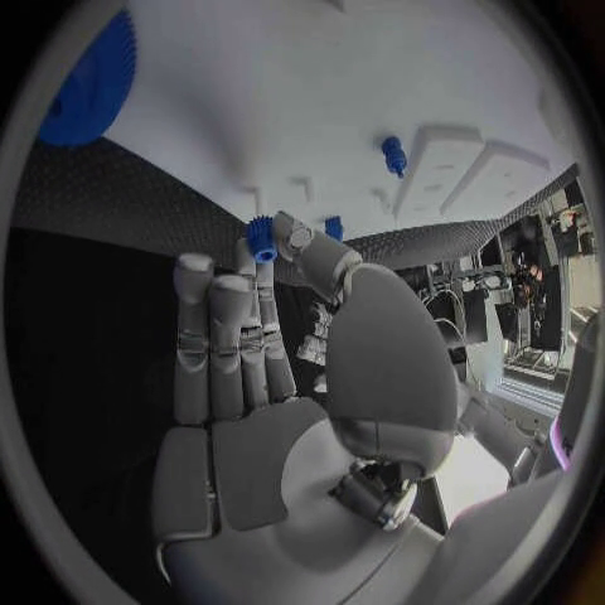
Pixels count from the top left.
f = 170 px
The 3D distance between point x=345, y=188 and point x=430, y=160 comes to 73mm.
The range from the camera to point x=180, y=163 is 79mm.
The range from the camera to point x=345, y=188 is 134mm.
Along the camera's viewing axis, point x=185, y=208 is 126mm out.
